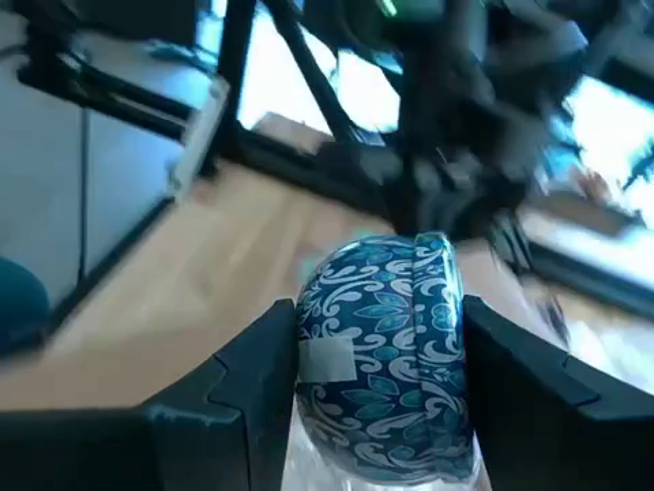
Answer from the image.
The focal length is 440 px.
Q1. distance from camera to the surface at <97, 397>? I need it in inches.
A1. 12.8in

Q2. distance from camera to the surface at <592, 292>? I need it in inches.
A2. 23.3in

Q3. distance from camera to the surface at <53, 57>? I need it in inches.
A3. 22.9in

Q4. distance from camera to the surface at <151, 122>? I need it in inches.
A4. 23.5in

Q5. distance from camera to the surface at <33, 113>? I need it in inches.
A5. 68.4in

